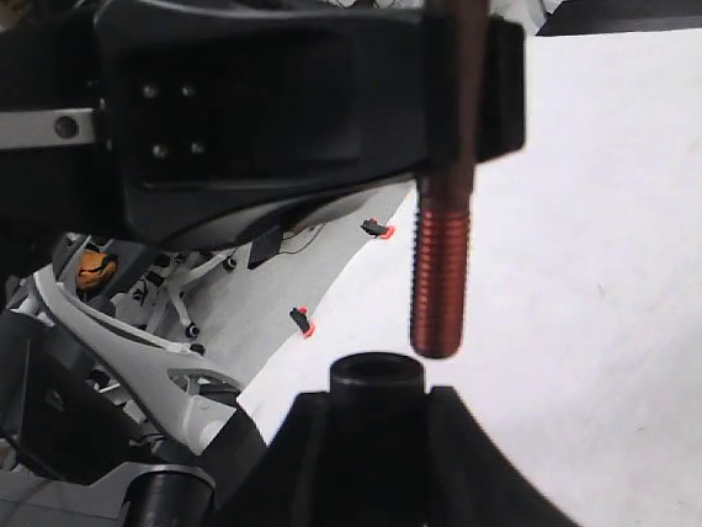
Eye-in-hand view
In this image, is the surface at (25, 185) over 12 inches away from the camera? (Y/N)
N
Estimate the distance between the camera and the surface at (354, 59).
roughly 4.5 inches
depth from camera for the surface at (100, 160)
roughly 5.6 inches
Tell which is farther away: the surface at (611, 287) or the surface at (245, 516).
the surface at (611, 287)
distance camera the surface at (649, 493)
roughly 14.7 inches
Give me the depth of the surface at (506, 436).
roughly 18.4 inches
